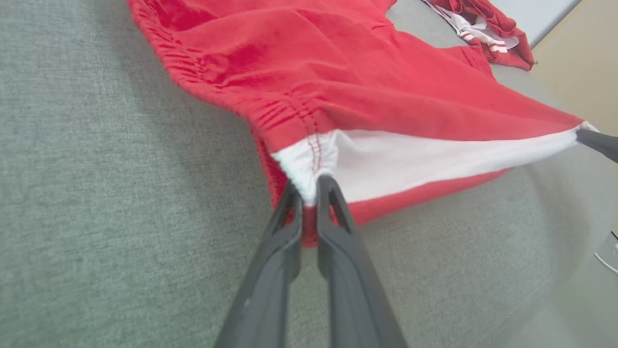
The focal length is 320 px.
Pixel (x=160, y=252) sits 11.7 centimetres from the camera.
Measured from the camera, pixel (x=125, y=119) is 13.7 centimetres away.
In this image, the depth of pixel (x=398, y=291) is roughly 16.7 centimetres.
